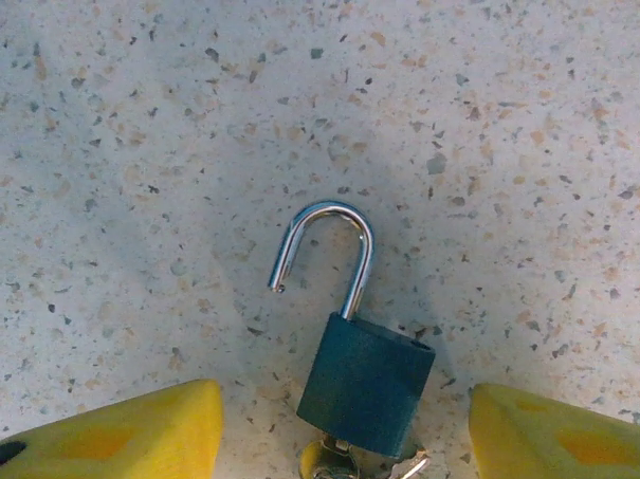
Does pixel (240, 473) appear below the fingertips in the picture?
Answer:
yes
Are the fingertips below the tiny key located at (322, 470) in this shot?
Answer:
no
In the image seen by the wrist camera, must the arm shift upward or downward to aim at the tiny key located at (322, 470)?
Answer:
down
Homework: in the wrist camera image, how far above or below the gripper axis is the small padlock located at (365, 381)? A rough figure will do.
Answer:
up 1 centimeter
